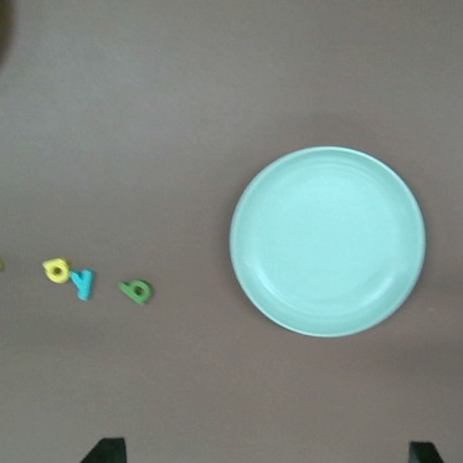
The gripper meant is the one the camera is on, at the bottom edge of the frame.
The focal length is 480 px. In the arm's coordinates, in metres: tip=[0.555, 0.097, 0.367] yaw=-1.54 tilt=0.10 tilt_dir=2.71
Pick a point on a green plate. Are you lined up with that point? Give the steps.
Green plate: at (329, 242)
Where the gripper would land: (304, 264)
Error right in the image ≈ 0.027 m
Error up in the image ≈ 0.024 m
Image right, in the arm's axes = (cos(yaw), sin(yaw)) = (cos(-1.54), sin(-1.54)) = (0.031, -1.000)
Image up, in the arm's axes = (-sin(yaw), cos(yaw)) = (1.000, 0.031)
Move = error right * image right + error up * image up = 0.027 * (0.031, -1.000) + 0.024 * (1.000, 0.031) = (0.025, -0.026) m
Goal = tip + move = (0.555, 0.097) + (0.025, -0.026) = (0.580, 0.071) m
Distance to move = sqrt(0.025^2 + (-0.026)^2) = 0.036 m
Lined up (within 0.02 m)? 0.036 >= 0.02, so no
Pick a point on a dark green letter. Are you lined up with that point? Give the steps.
Dark green letter: at (135, 289)
Where the gripper would land: (304, 264)
Error right in the image ≈ -0.190 m
Error up in the image ≈ -0.028 m
Image right, in the arm's axes = (cos(yaw), sin(yaw)) = (cos(-1.54), sin(-1.54)) = (0.031, -1.000)
Image up, in the arm's axes = (-sin(yaw), cos(yaw)) = (1.000, 0.031)
Move = error right * image right + error up * image up = -0.190 * (0.031, -1.000) + (-0.028) * (1.000, 0.031) = (-0.034, 0.189) m
Goal = tip + move = (0.555, 0.097) + (-0.034, 0.189) = (0.521, 0.286) m
Distance to move = sqrt((-0.034)^2 + 0.189^2) = 0.192 m
Lined up (within 0.02 m)? 0.192 >= 0.02, so no
